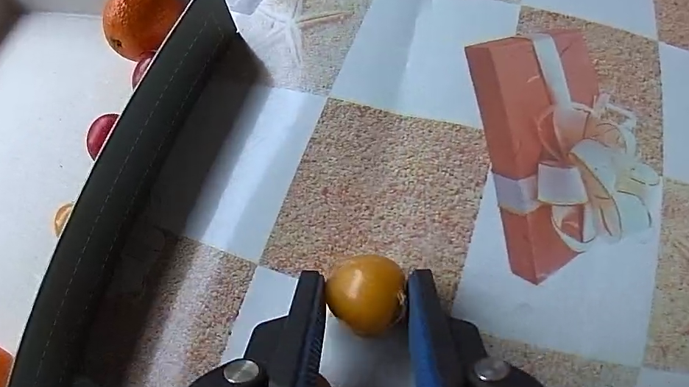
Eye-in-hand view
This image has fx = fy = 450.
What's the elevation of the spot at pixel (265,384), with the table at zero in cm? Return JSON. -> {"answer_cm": 5.1}
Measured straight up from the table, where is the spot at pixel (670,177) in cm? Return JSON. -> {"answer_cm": 0.0}
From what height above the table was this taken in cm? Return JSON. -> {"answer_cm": 13.4}
